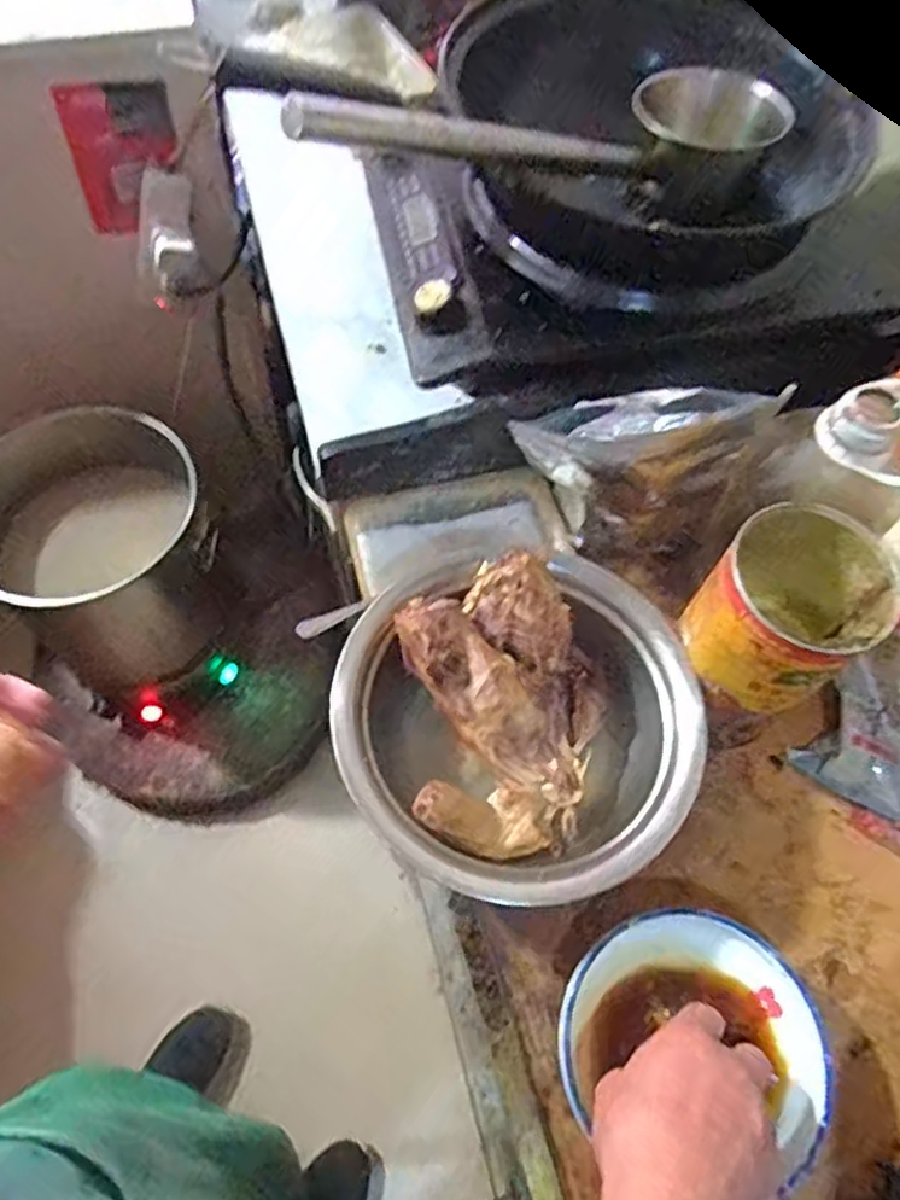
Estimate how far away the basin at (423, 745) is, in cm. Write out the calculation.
Edges: (328, 729), (707, 729)
Physical size ~ 26.5 cm
Apparent size = 707 - 328 = 379 px
Focal length ~ 810 px
Distance = focal length * physical size / apparent size = 810 * 26.5 / 379 = 56.6 cm
